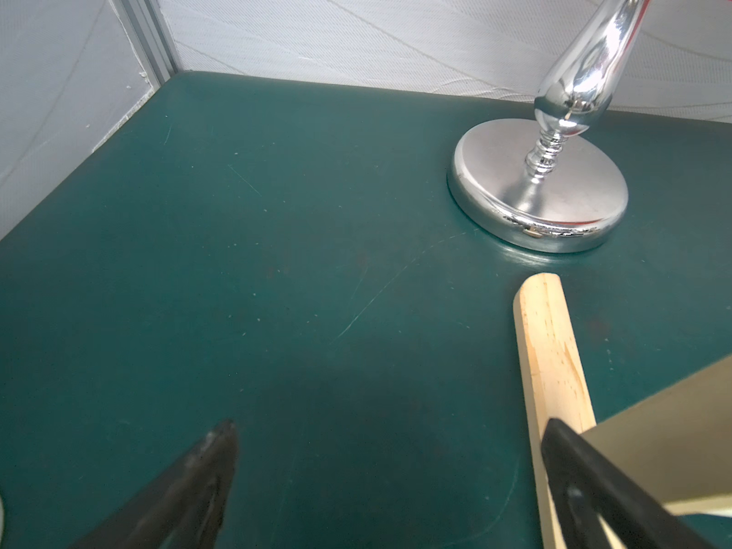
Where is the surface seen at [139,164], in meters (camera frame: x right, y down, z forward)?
(-0.198, -0.091, 0.285)

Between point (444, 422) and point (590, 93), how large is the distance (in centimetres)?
19.8

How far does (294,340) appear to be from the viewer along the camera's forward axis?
18.5cm

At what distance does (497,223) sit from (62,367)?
278 mm

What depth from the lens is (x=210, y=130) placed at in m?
0.32

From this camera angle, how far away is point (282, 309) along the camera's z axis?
0.20 m

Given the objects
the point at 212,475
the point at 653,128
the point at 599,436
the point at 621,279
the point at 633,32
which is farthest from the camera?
the point at 653,128

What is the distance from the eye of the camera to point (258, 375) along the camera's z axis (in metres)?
0.17

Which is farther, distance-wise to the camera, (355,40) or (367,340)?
(355,40)

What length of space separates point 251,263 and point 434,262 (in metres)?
0.13

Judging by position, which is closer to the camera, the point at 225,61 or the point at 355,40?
the point at 355,40

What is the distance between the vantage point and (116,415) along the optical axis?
16.5 centimetres

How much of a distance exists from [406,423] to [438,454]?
20 mm

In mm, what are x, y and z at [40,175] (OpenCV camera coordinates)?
(-279, -80, 285)

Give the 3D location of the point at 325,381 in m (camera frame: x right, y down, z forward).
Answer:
(-0.021, 0.054, 0.171)

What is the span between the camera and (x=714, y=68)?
31.1cm

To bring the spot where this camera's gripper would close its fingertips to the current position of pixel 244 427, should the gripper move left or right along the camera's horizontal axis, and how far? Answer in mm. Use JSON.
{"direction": "left", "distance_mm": 67}

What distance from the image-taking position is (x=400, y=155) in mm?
293

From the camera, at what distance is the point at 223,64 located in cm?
38.7

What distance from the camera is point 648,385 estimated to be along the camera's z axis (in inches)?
6.49

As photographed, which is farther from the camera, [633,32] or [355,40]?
[355,40]

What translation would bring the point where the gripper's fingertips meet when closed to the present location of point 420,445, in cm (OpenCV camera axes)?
(1.9, 3.0, 5.4)

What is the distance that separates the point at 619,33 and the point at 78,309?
0.34 m

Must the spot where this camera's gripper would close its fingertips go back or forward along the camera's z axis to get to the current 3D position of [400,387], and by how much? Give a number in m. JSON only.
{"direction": "forward", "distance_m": 0.071}

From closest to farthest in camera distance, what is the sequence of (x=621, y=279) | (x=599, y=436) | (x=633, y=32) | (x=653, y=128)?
(x=599, y=436), (x=633, y=32), (x=621, y=279), (x=653, y=128)

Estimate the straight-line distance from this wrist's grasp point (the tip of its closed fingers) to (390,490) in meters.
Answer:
0.06
